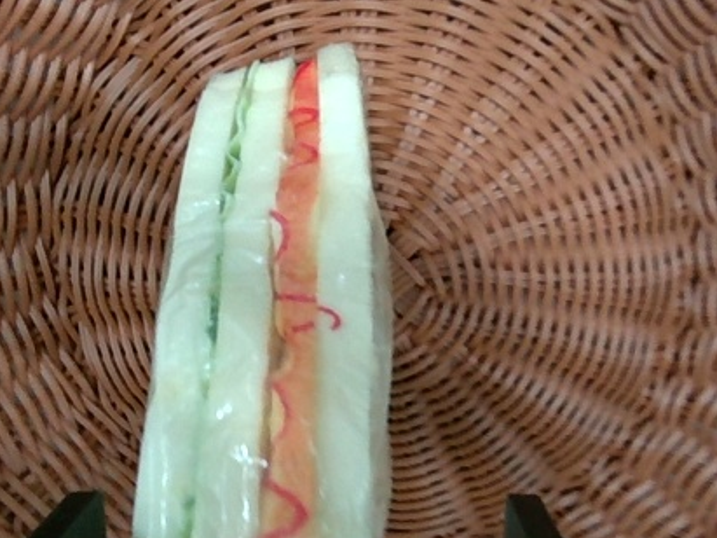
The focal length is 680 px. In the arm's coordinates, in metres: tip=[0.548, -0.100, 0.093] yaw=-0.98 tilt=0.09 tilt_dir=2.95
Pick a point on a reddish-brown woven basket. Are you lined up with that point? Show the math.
Reddish-brown woven basket: at (635, 208)
Going straight down, the gripper lands at: (310, 503)
Gap right in the picture ≈ 0.099 m
Gap up in the picture ≈ 0.063 m
Picture right, in the arm's axes = (cos(yaw), sin(yaw)) = (cos(-0.98), sin(-0.98)) = (0.557, -0.830)
Picture up, in the arm's axes = (-sin(yaw), cos(yaw)) = (0.830, 0.557)
Move = gap right × picture right + gap up × picture up = 0.099 × (0.557, -0.830) + 0.063 × (0.830, 0.557) = (0.107, -0.047) m
New position = tip + move = (0.548, -0.100) + (0.107, -0.047) = (0.655, -0.147) m
Distance to move = √(0.107² + (-0.047)²) = 0.117 m
Lined up (within 0.02 m)? 0.117 ≥ 0.02, so no
